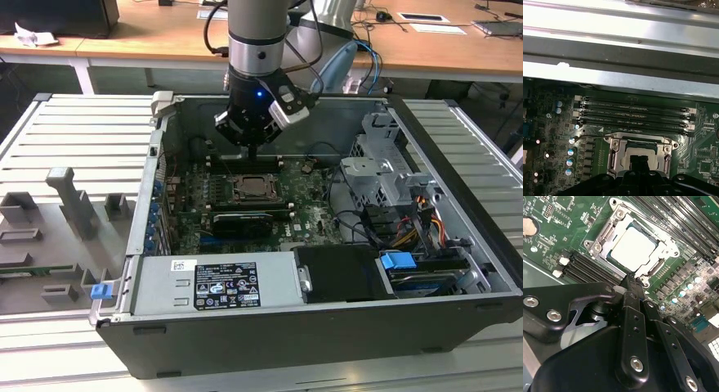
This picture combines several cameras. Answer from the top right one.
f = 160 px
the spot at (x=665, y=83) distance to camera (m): 0.07
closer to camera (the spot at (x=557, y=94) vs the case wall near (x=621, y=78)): case wall near (x=621, y=78)
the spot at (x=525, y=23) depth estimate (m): 0.25
